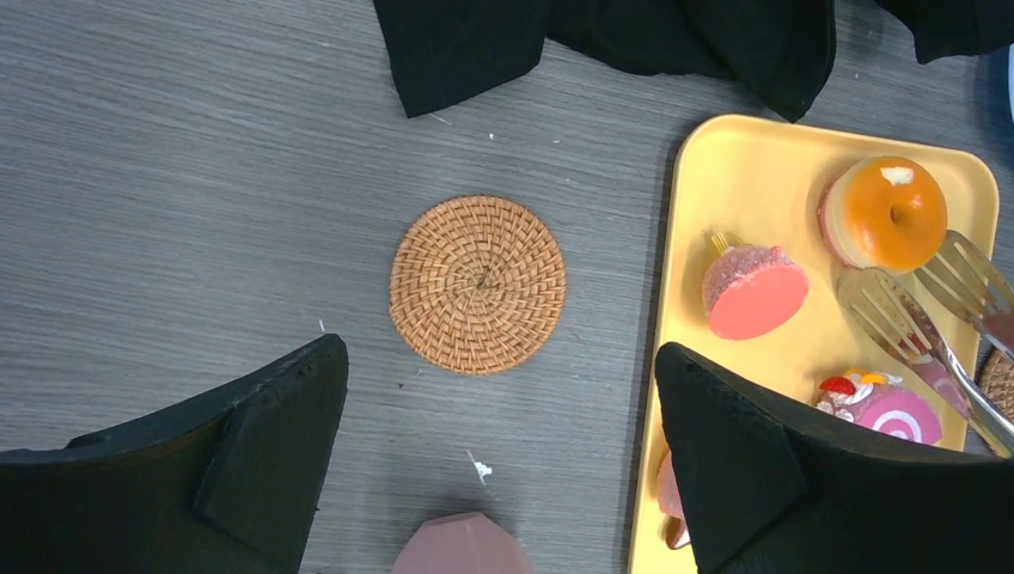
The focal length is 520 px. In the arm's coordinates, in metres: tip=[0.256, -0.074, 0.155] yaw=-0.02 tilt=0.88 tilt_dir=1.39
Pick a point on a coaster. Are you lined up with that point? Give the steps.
Coaster: at (476, 274)
Spot straight below the gripper: (455, 320)
Error right in the picture ~ 0.011 m
Error up in the picture ~ 0.025 m
Picture right, in the arm's axes = (cos(yaw), sin(yaw)) = (cos(-0.02), sin(-0.02)) = (1.000, -0.020)
Picture up, in the arm's axes = (-sin(yaw), cos(yaw)) = (0.020, 1.000)
Move = error right * picture right + error up * picture up = 0.011 * (1.000, -0.020) + 0.025 * (0.020, 1.000) = (0.011, 0.025) m
New position = tip + move = (0.256, -0.074) + (0.011, 0.025) = (0.267, -0.049) m
Length of the move = sqrt(0.011**2 + 0.025**2) = 0.027 m
Lined up (within 0.02 m)? 0.027 >= 0.02, so no
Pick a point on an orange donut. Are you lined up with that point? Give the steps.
Orange donut: at (881, 212)
Spot straight below the gripper: (455, 320)
Error right in the picture ~ 0.238 m
Error up in the picture ~ 0.061 m
Picture right, in the arm's axes = (cos(yaw), sin(yaw)) = (cos(-0.02), sin(-0.02)) = (1.000, -0.020)
Picture up, in the arm's axes = (-sin(yaw), cos(yaw)) = (0.020, 1.000)
Move = error right * picture right + error up * picture up = 0.238 * (1.000, -0.020) + 0.061 * (0.020, 1.000) = (0.239, 0.056) m
New position = tip + move = (0.256, -0.074) + (0.239, 0.056) = (0.495, -0.018) m
Length of the move = sqrt(0.239**2 + 0.056**2) = 0.245 m
Lined up (within 0.02 m)? 0.245 >= 0.02, so no
